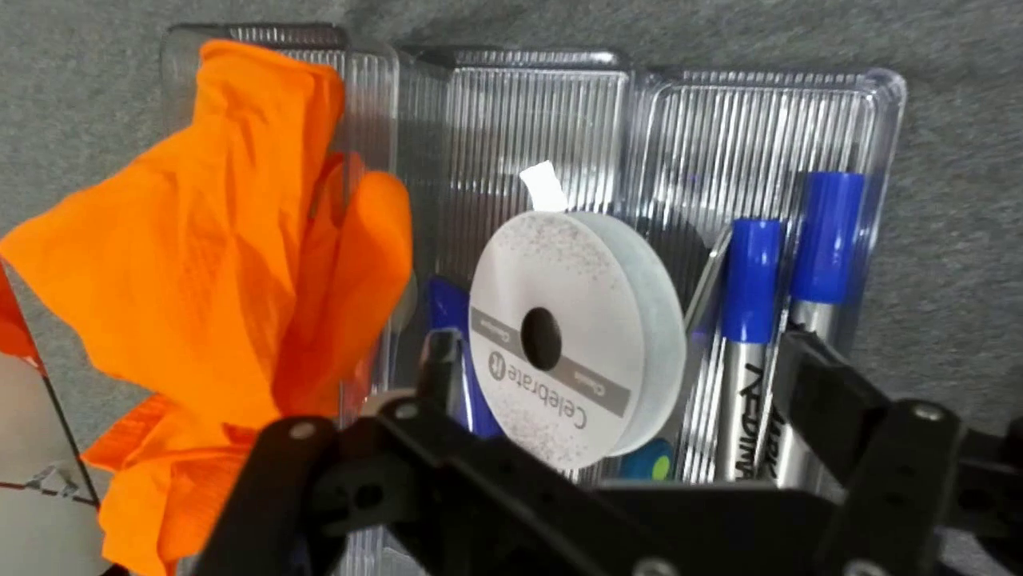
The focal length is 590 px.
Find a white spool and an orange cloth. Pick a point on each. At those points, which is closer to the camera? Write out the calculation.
White spool: pixel (570, 265), depth ~ 16.9 cm
Orange cloth: pixel (225, 297), depth ~ 14.5 cm
Depths: 14.5 < 16.9
Answer: orange cloth
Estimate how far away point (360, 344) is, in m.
0.165
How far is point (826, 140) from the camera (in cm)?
21.2
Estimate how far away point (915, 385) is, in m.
0.223
